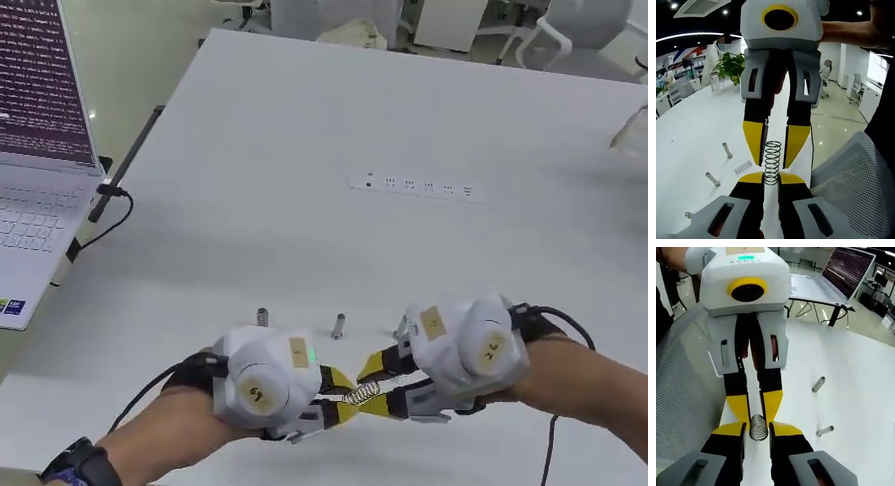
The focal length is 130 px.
closer: the spring at 757,427 or the surface at 660,415 - The spring at 757,427.
nearest pick (the surface at 675,402, the surface at 711,298) - The surface at 711,298.
greater camera distance (the surface at 761,414, the surface at 748,453) - The surface at 761,414.
depth of the surface at 832,274 - 476 mm.
depth of the surface at 658,418 - 142 mm.
the spring at 757,427 ↔ the surface at 761,414 distance - 164 mm.
